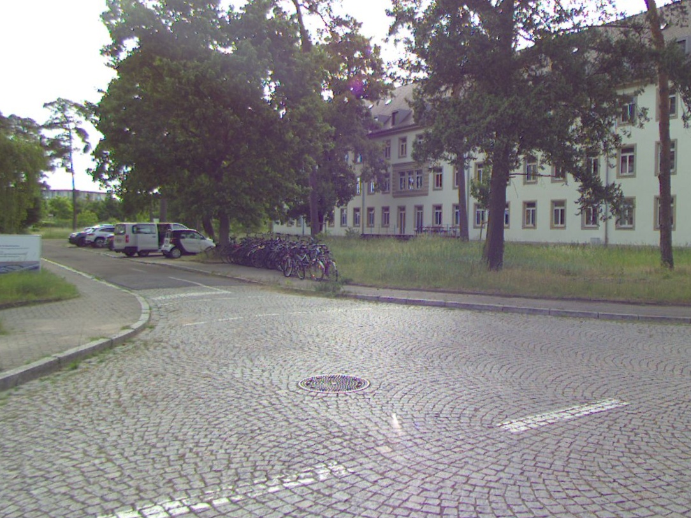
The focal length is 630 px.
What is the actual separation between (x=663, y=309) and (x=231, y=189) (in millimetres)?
19880

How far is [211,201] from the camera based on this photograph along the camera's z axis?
28.4 metres

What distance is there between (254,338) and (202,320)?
215 centimetres

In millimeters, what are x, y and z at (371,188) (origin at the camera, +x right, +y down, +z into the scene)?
(2927, -7574, 69725)

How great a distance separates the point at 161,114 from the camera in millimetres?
28865

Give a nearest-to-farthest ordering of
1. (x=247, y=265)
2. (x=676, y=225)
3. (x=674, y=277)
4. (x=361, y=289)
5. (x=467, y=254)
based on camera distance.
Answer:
(x=361, y=289) < (x=674, y=277) < (x=467, y=254) < (x=247, y=265) < (x=676, y=225)

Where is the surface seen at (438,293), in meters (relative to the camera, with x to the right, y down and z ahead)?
(2.15, 0.76, 14.39)

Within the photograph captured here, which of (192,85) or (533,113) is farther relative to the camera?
(192,85)

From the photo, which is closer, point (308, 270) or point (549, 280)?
point (549, 280)

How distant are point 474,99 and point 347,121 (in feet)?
151

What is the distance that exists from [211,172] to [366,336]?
2175 cm

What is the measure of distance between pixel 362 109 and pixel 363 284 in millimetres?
51227

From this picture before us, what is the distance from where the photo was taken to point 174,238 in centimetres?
3423

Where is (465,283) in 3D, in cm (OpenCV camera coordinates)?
(303, 59, 1564)

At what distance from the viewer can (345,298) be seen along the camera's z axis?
552 inches

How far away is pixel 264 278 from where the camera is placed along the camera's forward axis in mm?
19320

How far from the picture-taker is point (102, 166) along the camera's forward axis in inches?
2136

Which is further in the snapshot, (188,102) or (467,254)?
(188,102)

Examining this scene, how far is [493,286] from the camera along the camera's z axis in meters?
15.2

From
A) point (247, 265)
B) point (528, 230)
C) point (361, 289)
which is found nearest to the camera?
point (361, 289)

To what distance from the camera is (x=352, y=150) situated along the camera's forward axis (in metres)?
73.1

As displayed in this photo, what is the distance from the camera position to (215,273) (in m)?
20.9

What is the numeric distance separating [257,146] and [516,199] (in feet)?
92.4
